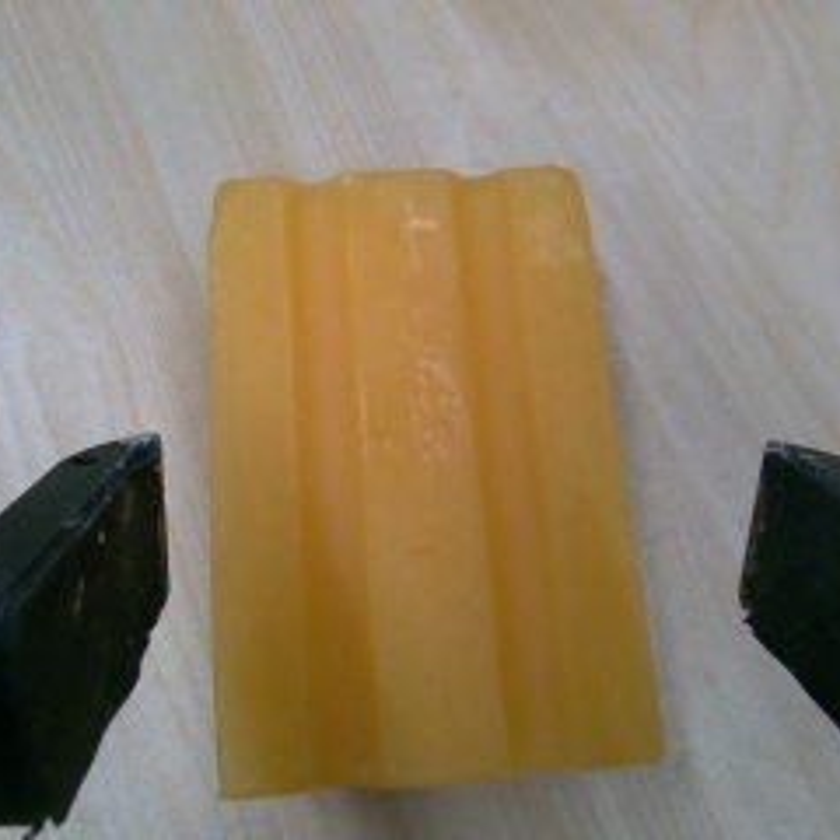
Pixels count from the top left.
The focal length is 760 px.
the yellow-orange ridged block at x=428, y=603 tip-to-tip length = 10.6 centimetres
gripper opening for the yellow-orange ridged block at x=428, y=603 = 7.0 centimetres
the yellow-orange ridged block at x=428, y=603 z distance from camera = 12.6 centimetres
